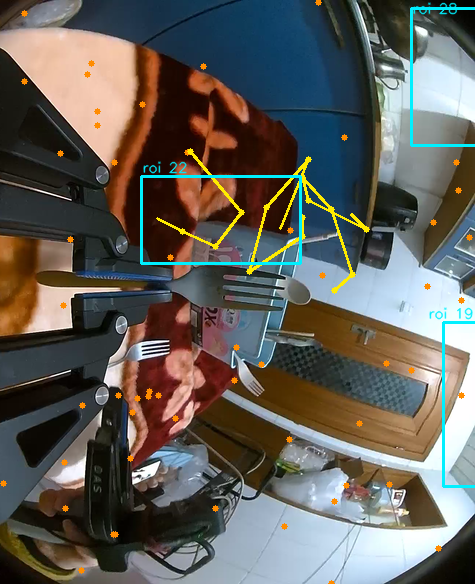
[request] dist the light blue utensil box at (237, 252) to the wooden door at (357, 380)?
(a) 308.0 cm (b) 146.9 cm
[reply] b
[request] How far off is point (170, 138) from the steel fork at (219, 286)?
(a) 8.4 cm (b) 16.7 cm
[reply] b
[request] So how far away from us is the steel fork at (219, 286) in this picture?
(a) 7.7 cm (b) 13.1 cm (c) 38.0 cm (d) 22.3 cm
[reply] b
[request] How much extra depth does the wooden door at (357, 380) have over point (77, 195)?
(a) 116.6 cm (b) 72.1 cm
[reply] a
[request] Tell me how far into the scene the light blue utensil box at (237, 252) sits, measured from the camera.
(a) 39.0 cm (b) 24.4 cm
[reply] b
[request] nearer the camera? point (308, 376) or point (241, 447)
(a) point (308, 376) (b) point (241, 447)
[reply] b
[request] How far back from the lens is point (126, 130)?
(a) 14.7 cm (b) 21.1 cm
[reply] a
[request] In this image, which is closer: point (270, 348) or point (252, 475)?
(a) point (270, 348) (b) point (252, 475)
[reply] a
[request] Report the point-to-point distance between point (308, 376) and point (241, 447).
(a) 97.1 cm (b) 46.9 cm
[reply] a
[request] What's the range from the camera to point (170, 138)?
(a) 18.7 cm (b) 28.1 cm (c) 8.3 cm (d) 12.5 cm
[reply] a
